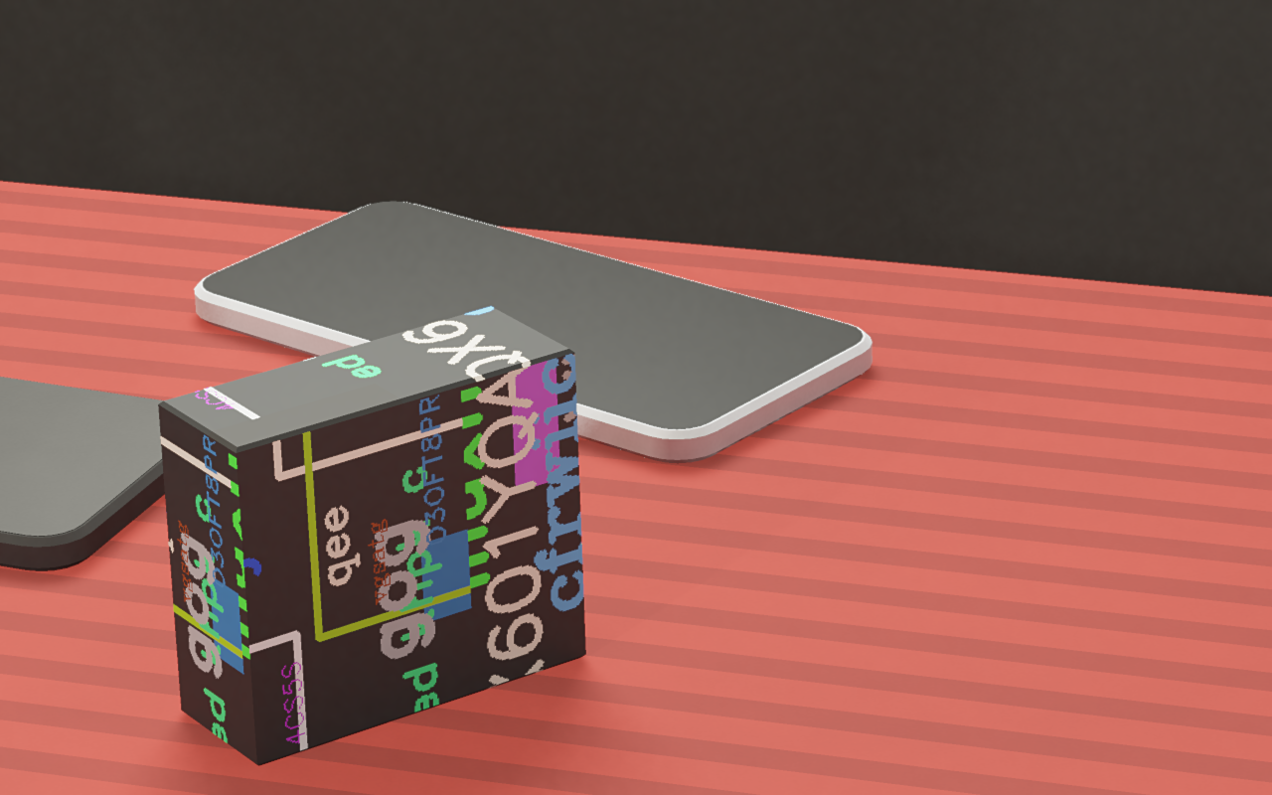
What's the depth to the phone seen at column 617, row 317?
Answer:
around 113.3 centimetres
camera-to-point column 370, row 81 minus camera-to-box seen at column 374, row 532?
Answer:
around 64.7 centimetres
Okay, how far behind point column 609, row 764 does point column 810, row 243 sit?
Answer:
around 62.1 centimetres
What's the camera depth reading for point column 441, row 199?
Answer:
around 160.2 centimetres
